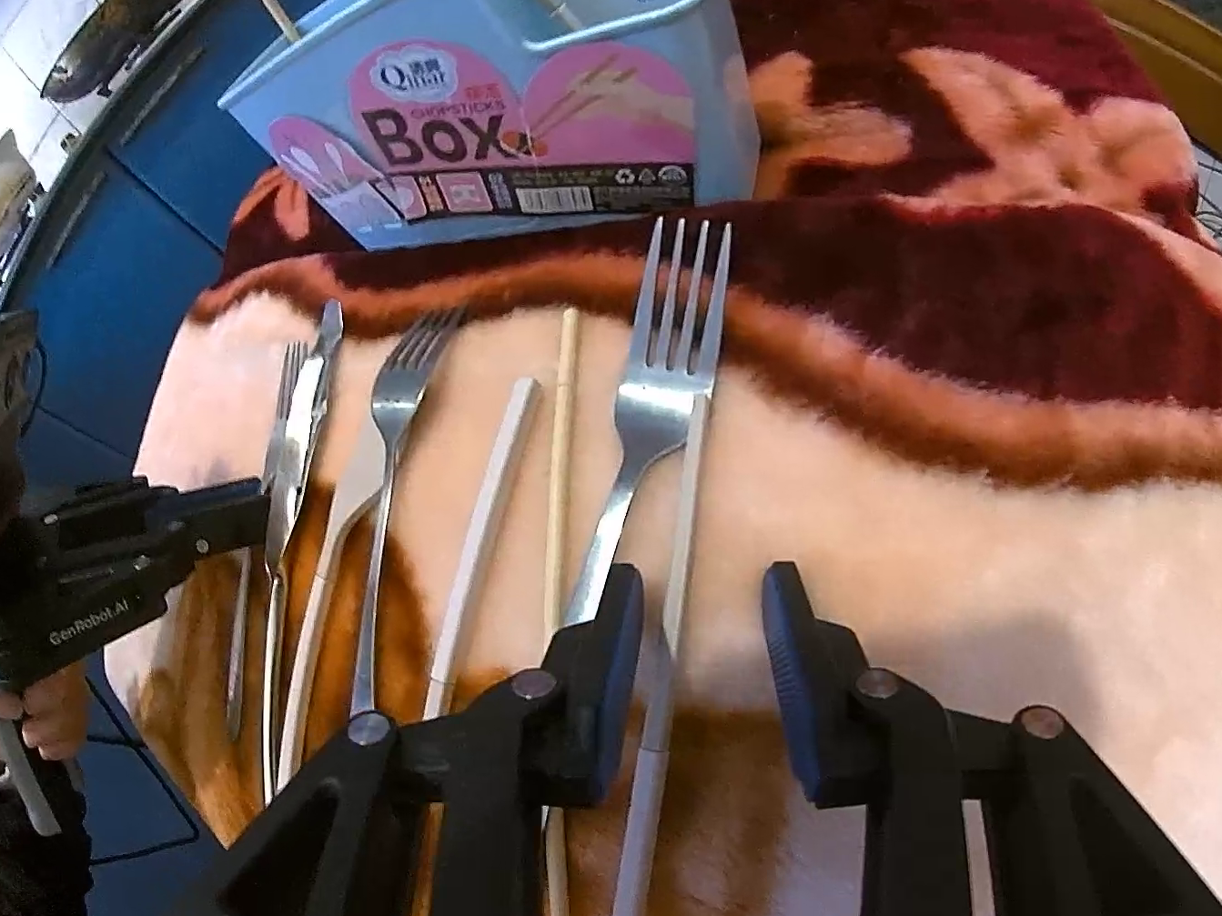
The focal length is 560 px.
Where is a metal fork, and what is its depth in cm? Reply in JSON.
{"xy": [656, 392], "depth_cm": 14.6}
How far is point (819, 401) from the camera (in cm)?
13.6
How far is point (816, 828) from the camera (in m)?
0.099
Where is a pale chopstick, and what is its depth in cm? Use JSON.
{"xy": [636, 860], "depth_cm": 10.0}
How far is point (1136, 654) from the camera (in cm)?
9.3
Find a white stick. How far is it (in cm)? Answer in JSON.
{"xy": [555, 835], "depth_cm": 10.7}
